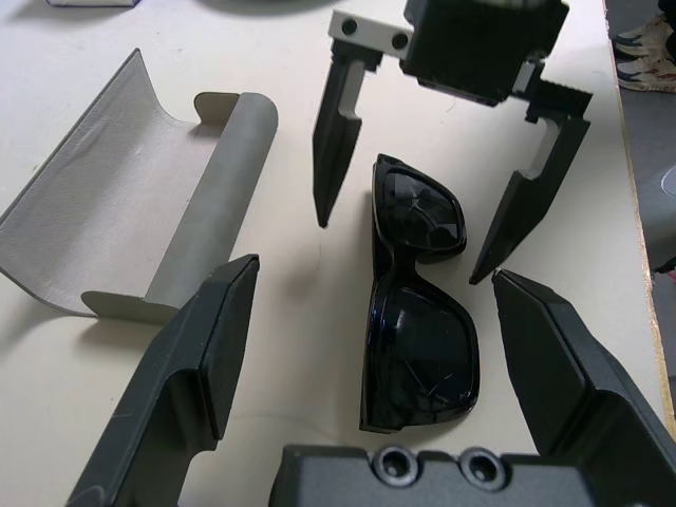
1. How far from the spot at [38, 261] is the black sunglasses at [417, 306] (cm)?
roughly 18.5 cm
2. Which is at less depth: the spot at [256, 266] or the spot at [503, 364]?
the spot at [256, 266]
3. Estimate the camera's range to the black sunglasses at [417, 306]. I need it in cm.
roughly 19.0 cm
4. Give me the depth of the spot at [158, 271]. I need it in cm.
roughly 19.7 cm
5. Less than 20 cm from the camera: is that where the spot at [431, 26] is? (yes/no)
yes
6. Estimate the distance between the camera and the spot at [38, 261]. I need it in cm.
roughly 20.4 cm
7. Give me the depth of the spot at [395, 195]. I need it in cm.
roughly 22.1 cm
